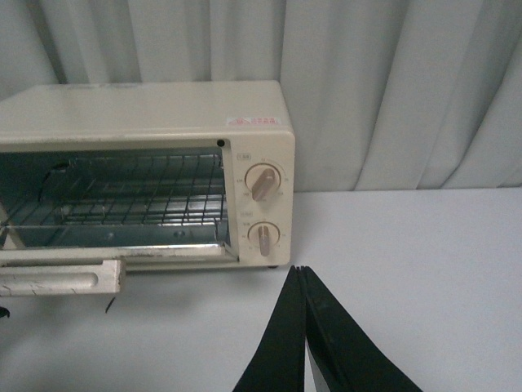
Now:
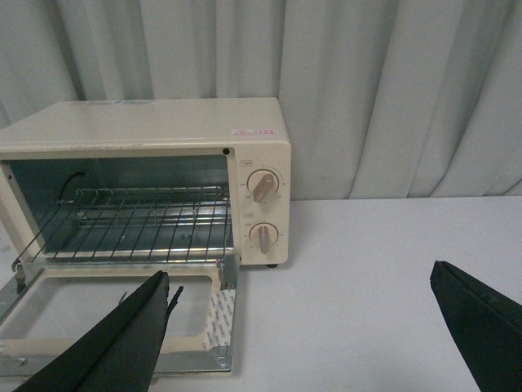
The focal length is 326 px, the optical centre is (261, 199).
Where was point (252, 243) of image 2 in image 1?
[251, 244]
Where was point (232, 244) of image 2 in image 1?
[229, 244]
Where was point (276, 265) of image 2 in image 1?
[277, 266]
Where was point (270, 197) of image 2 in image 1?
[271, 194]
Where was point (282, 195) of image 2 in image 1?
[284, 192]
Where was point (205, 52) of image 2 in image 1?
[199, 29]
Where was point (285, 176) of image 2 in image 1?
[288, 171]
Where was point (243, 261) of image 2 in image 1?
[241, 263]
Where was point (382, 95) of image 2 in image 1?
[395, 78]
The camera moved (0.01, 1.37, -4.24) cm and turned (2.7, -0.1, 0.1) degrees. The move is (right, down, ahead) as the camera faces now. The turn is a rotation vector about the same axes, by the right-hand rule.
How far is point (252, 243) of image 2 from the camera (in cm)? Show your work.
Same point in image 1: (251, 244)
Lens distortion: small
With the camera's turn undone = (251, 244) rotated by (-2.7, 0.1, -0.1) degrees = (252, 260)
Disparity in y = 260 − 243 = 17 px
Pixels from centre = 260 − 199 = 61 px
Depth = (focal length × move down − pixels from centre × move ahead) ÷ disparity = (326 × 1.37 − 61 × (-4.24)) ÷ 17 = (446.62 − (-258.64)) ÷ 17 = 705.26 ÷ 17 = 41.5 cm
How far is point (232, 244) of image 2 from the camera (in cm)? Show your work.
Same point in image 1: (229, 244)
Lens distortion: small
With the camera's turn undone = (229, 244) rotated by (-2.7, 0.1, -0.1) degrees = (229, 260)
Disparity in y = 260 − 244 = 16 px
Pixels from centre = 260 − 199 = 61 px
Depth = (focal length × move down − pixels from centre × move ahead) ÷ disparity = (326 × 1.37 − 61 × (-4.24)) ÷ 16 = (446.62 − (-258.64)) ÷ 16 = 705.26 ÷ 16 = 44.1 cm
